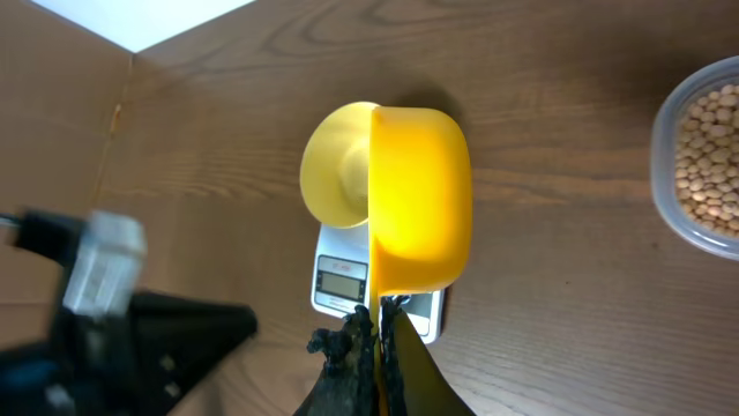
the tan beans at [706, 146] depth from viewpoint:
22.2 centimetres.
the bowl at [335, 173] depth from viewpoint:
39.4 centimetres.
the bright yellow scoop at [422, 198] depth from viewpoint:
9.3 centimetres.
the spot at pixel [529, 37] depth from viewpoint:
35.9 centimetres.
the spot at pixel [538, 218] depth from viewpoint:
32.1 centimetres.
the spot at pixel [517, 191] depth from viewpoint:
33.5 centimetres.
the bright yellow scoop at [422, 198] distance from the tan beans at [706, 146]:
23.1 centimetres.
